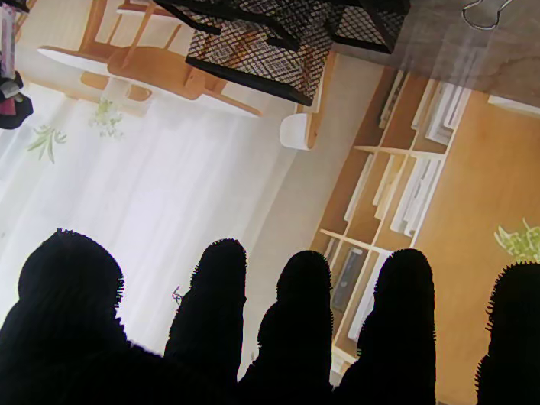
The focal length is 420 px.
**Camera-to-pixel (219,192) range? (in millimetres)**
548 mm

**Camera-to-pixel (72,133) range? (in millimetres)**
632 mm

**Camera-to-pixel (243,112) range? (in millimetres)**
563 mm

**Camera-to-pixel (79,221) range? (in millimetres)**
594 mm

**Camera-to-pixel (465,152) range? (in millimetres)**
485 mm

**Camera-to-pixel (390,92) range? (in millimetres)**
517 mm

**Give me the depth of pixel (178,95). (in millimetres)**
587 mm

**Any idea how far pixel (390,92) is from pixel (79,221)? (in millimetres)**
454 mm

